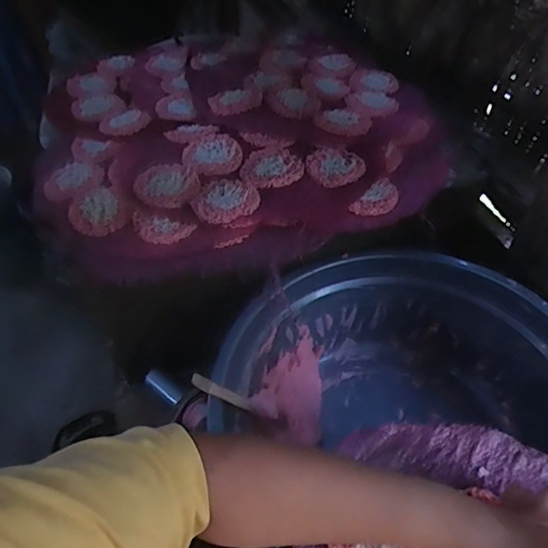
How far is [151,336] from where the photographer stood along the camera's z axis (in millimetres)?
600

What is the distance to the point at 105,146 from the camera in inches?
25.80

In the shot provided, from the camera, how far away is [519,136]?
0.80 meters

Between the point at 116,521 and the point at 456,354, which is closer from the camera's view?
the point at 116,521

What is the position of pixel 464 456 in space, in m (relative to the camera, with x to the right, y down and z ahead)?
(0.170, 0.163, 0.422)

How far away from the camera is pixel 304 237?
0.53 metres

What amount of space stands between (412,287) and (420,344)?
99mm

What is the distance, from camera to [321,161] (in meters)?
0.62

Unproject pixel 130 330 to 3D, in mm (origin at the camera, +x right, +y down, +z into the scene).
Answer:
(-173, 68, 569)

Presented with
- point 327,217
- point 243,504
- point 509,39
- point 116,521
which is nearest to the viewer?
point 116,521

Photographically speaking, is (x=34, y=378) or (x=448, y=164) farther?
(x=34, y=378)

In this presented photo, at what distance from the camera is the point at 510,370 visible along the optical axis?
619 mm

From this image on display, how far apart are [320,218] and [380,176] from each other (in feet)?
0.38

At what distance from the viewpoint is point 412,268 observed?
0.62 m

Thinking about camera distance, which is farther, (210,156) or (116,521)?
(210,156)

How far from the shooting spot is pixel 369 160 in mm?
624

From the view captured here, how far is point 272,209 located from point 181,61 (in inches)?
16.95

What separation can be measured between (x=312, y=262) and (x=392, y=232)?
106 mm

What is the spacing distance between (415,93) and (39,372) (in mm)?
1600

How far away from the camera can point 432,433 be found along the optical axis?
43.1 cm

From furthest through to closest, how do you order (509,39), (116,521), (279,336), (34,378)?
(34,378), (509,39), (279,336), (116,521)

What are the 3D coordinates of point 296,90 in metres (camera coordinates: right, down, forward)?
(0.034, -0.283, 0.727)

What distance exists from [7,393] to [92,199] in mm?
1450
